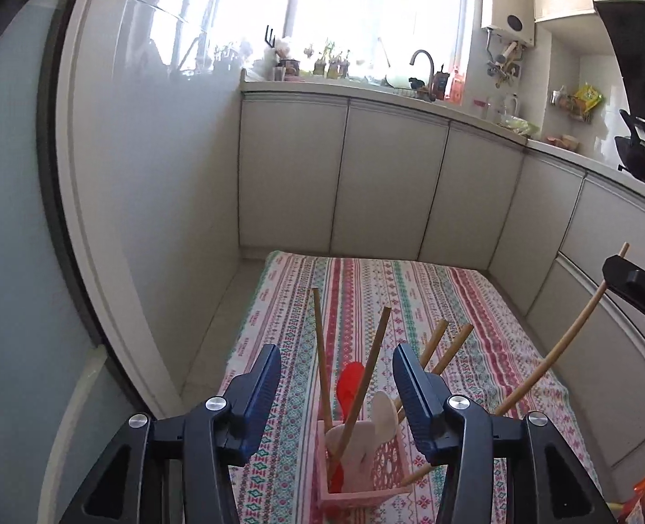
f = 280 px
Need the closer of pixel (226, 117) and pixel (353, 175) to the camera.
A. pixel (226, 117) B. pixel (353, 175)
A. pixel (226, 117)

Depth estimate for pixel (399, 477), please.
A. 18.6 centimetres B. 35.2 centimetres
A. 18.6 centimetres

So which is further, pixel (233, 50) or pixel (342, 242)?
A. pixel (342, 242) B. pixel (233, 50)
A. pixel (342, 242)

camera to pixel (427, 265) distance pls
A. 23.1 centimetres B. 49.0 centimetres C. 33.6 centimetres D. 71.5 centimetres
D. 71.5 centimetres

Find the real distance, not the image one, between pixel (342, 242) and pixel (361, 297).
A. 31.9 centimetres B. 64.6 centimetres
B. 64.6 centimetres

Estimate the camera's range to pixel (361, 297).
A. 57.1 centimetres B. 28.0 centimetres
A. 57.1 centimetres

